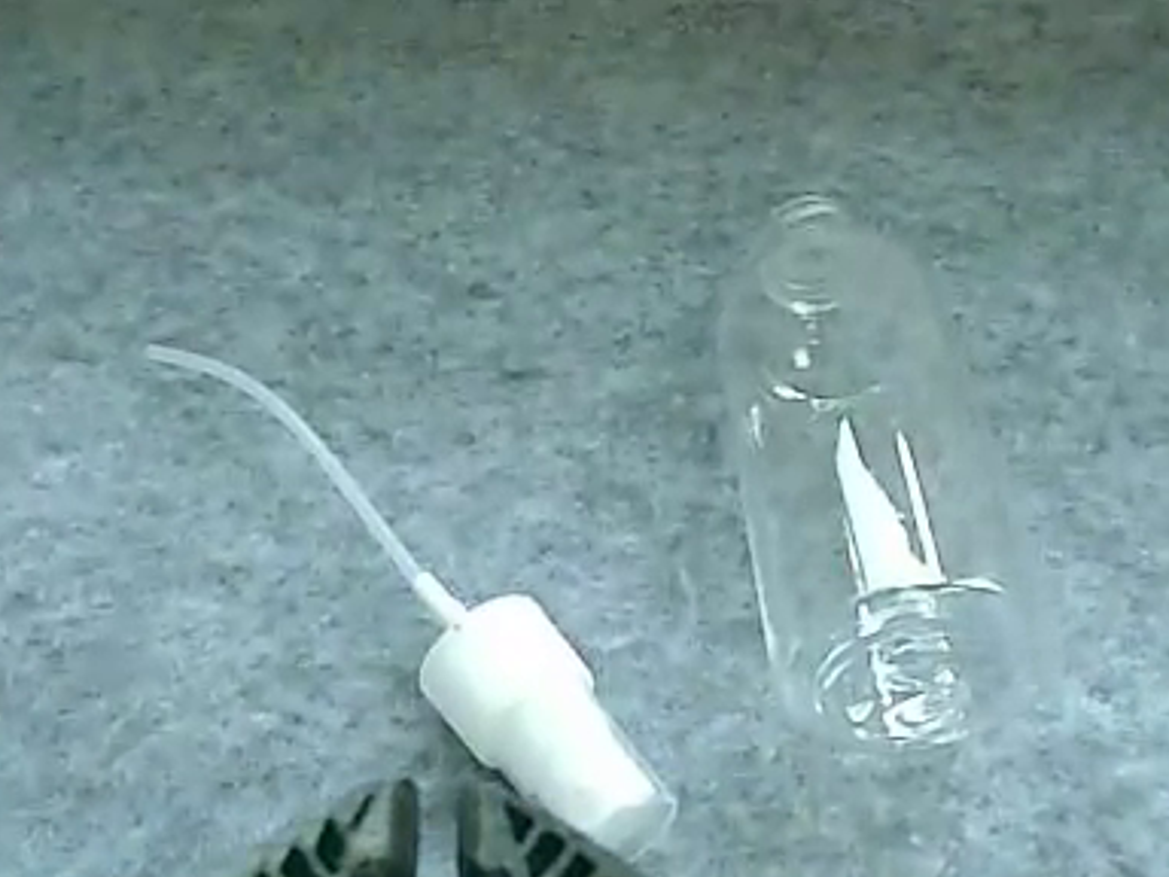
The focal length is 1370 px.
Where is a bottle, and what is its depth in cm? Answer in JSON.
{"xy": [893, 567], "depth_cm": 24.0}
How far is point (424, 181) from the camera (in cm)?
31.8
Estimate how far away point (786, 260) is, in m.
0.292
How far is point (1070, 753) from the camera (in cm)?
21.6
